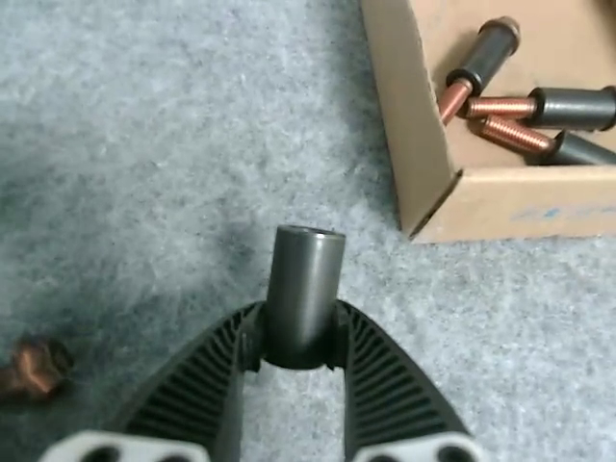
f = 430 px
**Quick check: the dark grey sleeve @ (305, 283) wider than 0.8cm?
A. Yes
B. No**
A

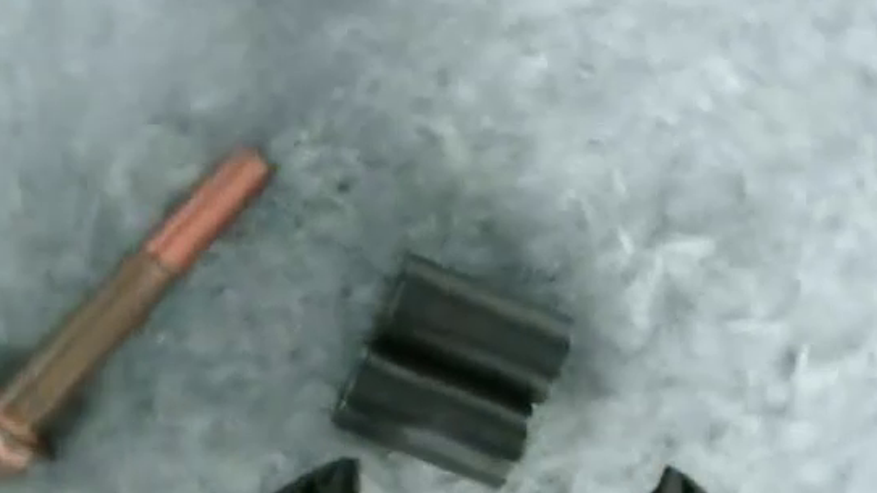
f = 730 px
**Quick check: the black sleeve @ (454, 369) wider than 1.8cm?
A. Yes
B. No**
A

